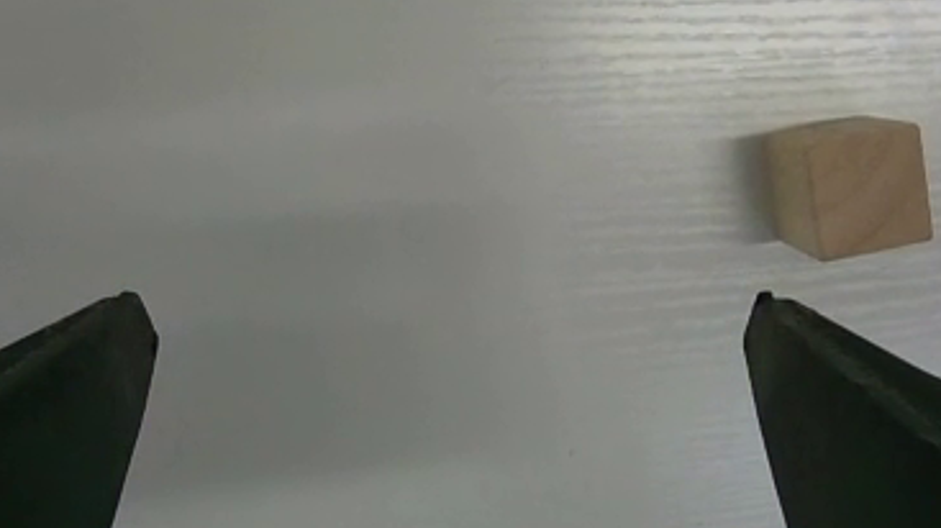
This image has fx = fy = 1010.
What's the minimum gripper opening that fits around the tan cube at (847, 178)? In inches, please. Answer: Close to 1.4 inches.
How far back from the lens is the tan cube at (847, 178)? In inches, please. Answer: Estimated at 9.6 inches.
